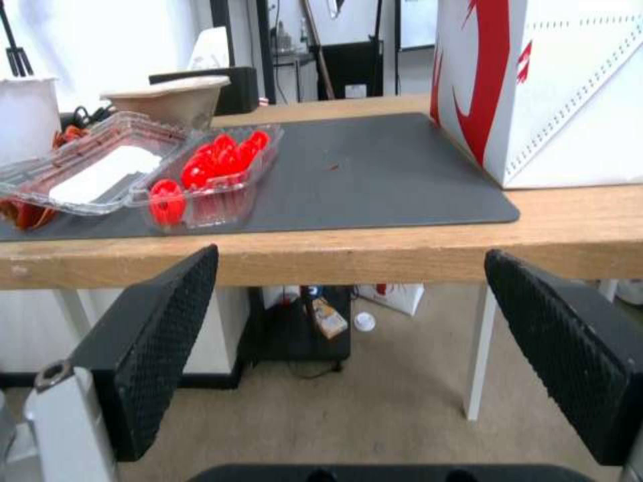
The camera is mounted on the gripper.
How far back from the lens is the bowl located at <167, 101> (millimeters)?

500mm

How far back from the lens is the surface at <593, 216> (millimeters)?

230mm

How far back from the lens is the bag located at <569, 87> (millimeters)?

252mm

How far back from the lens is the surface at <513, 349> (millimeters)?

1239mm

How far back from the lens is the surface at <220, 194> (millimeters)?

249mm

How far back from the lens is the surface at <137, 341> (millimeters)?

82mm

